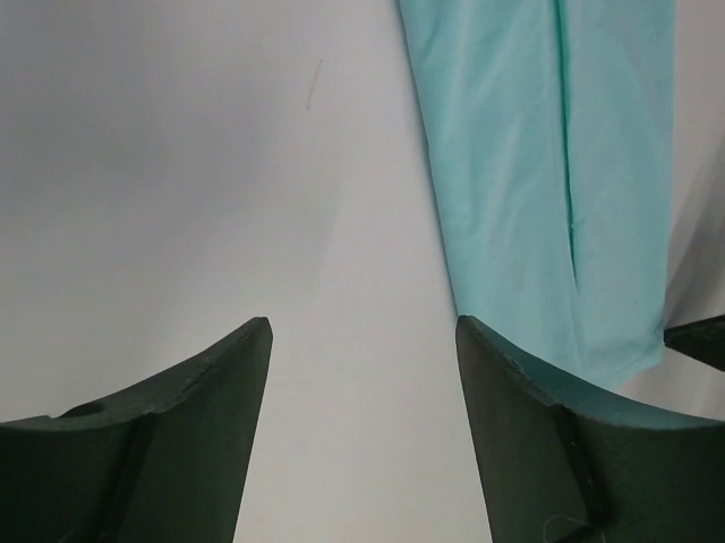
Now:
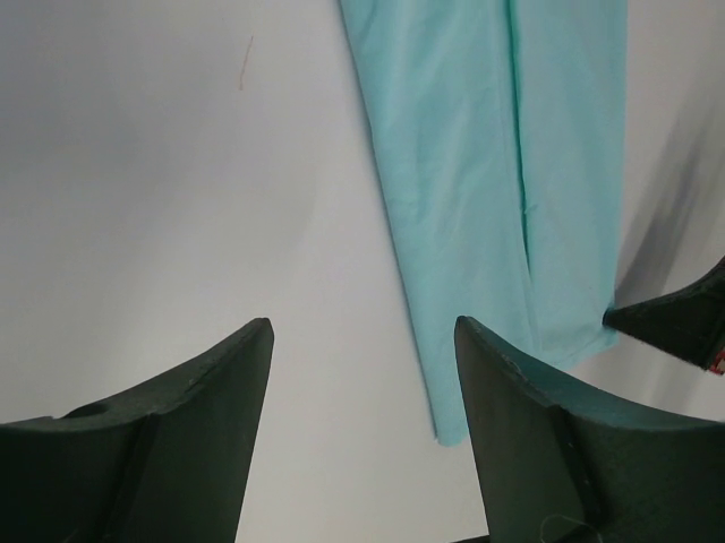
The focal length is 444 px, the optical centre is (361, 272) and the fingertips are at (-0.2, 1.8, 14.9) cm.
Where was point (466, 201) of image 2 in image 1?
[516, 214]
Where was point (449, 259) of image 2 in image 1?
[499, 271]
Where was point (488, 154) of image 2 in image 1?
[538, 168]
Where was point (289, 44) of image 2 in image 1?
[355, 63]
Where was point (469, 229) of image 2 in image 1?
[519, 241]
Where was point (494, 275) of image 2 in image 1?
[542, 288]
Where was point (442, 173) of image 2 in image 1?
[494, 186]
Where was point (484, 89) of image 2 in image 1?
[535, 105]
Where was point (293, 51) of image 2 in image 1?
[359, 69]
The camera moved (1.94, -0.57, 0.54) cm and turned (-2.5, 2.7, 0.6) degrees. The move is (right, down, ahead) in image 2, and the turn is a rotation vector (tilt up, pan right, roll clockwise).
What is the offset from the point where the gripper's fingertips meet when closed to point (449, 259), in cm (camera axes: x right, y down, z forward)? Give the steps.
Match in image 1: (499, 271)
Lens distortion: small
With the camera's turn undone = (499, 271) rotated by (2.5, -2.7, -0.6) degrees = (476, 250)
Parallax in x = 476 - 449 = 27 px
Pixels from centre = 476 - 361 = 115 px
Depth = (focal length × move right - pixels from centre × move ahead) / parallax = (444 × 1.94 - 115 × 0.54) / 27 = (861.36 - 62.1) / 27 = 799.26 / 27 = 29.6 cm
Right of the camera = (x - centre x) × depth / focal length = (449 - 361) × 29.6 / 444 = 5.9 cm
Down from the camera = (y - centre y) × depth / focal length = (259 - 272) × 29.6 / 444 = -0.9 cm
Offset = (right, down, depth) - fingertips = (5.9, -0.9, 29.6) - (-0.2, 1.8, 14.9) = (6.1, -2.7, 14.7) cm
Between the fingers? no
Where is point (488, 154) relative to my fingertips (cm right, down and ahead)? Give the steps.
Match in image 1: (538, 168)
Lens distortion: small
With the camera's turn undone = (538, 168) rotated by (2.5, -2.7, -0.6) degrees = (515, 148)
Parallax in x = 515 - 488 = 27 px
Pixels from centre = 515 - 361 = 154 px
Depth = (focal length × move right - pixels from centre × move ahead) / parallax = (444 × 1.94 - 154 × 0.54) / 27 = (861.36 - 83.16) / 27 = 778.2 / 27 = 28.8 cm
Right of the camera = (x - centre x) × depth / focal length = (488 - 361) × 28.8 / 444 = 8.2 cm
Down from the camera = (y - centre y) × depth / focal length = (154 - 272) × 28.8 / 444 = -7.7 cm
Offset = (right, down, depth) - fingertips = (8.2, -7.7, 28.8) - (-0.2, 1.8, 14.9) = (8.4, -9.5, 13.9) cm
Between the fingers? no
